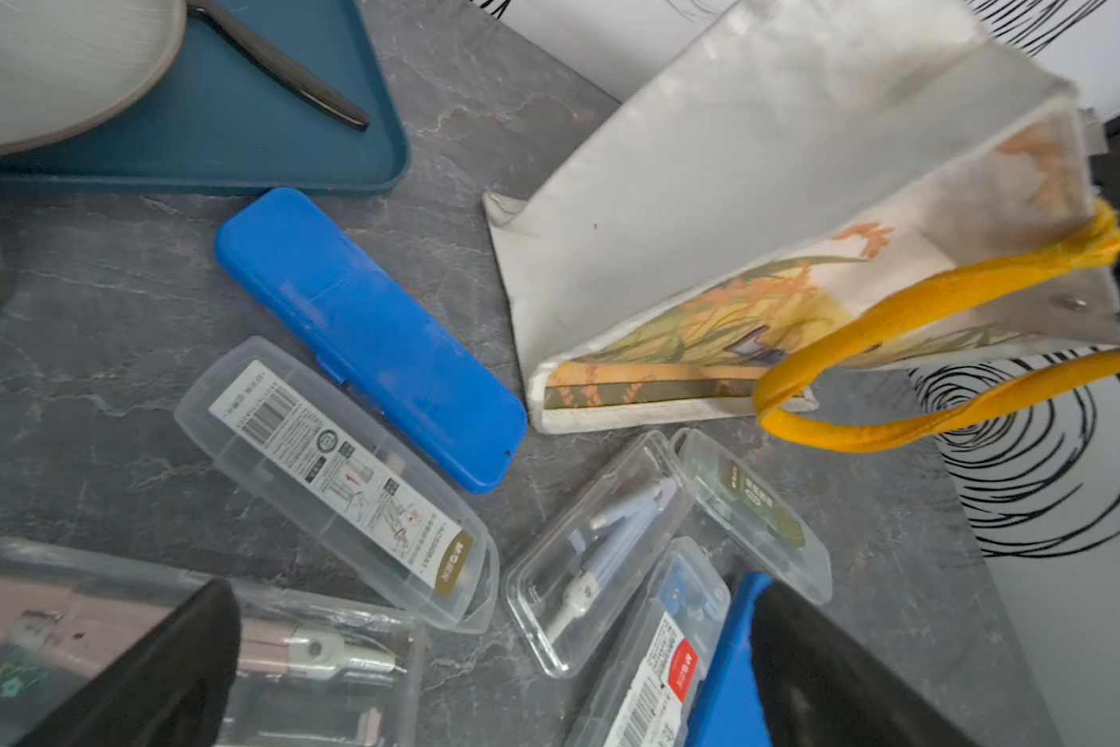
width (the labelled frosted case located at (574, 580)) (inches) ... 2.1
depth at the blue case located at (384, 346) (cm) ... 23.9
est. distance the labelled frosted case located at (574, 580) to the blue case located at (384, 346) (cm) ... 13.6
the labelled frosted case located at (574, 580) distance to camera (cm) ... 24.9
